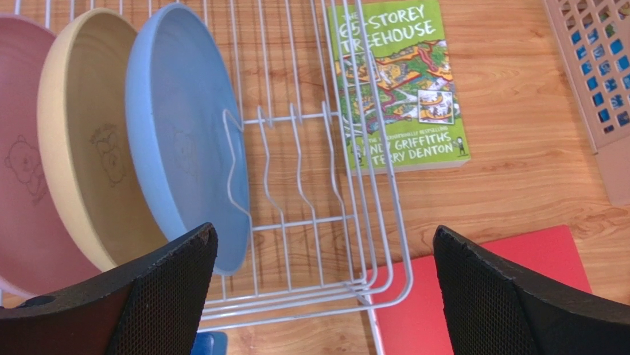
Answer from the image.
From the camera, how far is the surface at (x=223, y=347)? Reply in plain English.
The camera's distance to the surface at (x=223, y=347) comes out to 13.6 inches.
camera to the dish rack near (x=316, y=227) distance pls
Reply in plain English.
The dish rack near (x=316, y=227) has a depth from the camera of 15.1 inches.
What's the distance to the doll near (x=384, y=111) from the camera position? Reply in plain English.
This photo doesn't show any doll.
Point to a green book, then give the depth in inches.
(x=397, y=81), 16.0 inches
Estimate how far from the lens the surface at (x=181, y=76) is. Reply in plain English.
The depth of the surface at (x=181, y=76) is 11.3 inches.
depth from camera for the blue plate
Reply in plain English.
The blue plate is at a depth of 10.9 inches.
